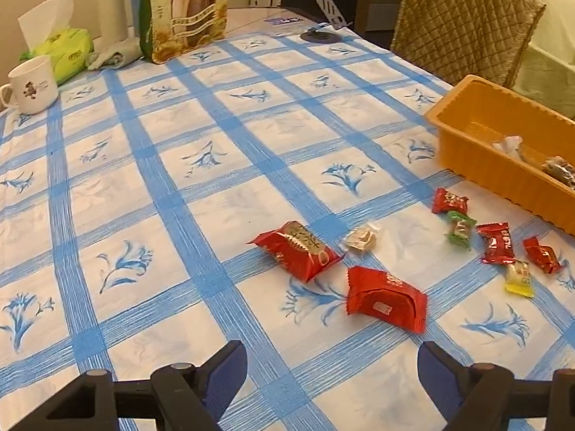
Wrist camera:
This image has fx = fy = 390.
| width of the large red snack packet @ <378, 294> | 35 millimeters |
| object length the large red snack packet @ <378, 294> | 64 millimeters |
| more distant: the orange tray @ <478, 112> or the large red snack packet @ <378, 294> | the orange tray |
